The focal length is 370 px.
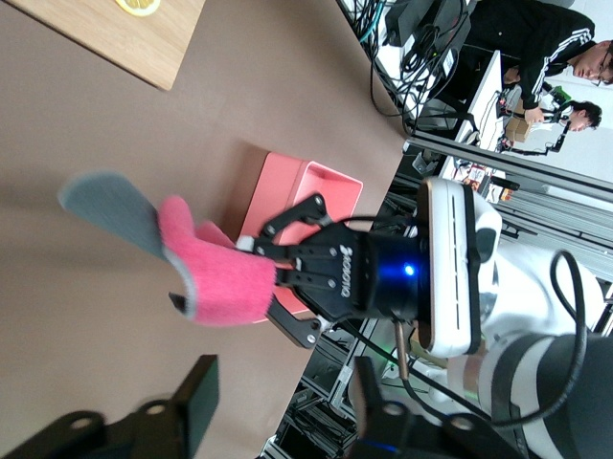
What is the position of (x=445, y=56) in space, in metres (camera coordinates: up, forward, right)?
(0.530, 1.103, 0.408)

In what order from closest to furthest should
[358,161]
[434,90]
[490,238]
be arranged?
[490,238] → [358,161] → [434,90]

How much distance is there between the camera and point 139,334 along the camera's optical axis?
0.631 metres

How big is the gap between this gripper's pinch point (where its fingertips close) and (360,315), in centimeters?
12.7

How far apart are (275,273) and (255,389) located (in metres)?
0.913

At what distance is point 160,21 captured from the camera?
1.486 feet

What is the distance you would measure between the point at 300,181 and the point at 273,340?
1.785 feet

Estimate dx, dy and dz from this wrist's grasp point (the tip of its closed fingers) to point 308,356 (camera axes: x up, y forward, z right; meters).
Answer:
(-0.368, 1.135, 0.008)

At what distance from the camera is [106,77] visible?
434mm

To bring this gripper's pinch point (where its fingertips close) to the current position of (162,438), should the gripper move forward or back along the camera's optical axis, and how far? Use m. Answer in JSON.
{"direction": "back", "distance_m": 0.070}

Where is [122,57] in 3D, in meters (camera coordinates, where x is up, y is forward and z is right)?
(0.208, 0.435, -0.222)

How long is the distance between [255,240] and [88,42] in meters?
0.312

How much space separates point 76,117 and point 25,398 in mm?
392

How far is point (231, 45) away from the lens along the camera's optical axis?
21.88 inches

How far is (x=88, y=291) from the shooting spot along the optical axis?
0.523 metres

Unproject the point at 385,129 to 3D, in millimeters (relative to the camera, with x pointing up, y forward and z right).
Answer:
(308, 1095, 225)

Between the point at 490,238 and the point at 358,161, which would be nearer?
the point at 490,238

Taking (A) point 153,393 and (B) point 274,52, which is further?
(A) point 153,393

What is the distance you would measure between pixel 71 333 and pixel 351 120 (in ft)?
2.385

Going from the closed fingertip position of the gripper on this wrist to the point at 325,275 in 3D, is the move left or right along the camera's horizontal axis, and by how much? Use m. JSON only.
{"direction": "right", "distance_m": 0.022}

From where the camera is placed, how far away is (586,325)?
0.272 metres

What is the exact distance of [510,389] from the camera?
11.23 inches

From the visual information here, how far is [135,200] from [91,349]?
42.7 centimetres

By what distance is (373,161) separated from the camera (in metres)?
1.110

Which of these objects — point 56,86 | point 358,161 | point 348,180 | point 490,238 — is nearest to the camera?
point 490,238

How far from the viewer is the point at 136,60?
44.9cm

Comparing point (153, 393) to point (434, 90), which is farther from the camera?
point (434, 90)
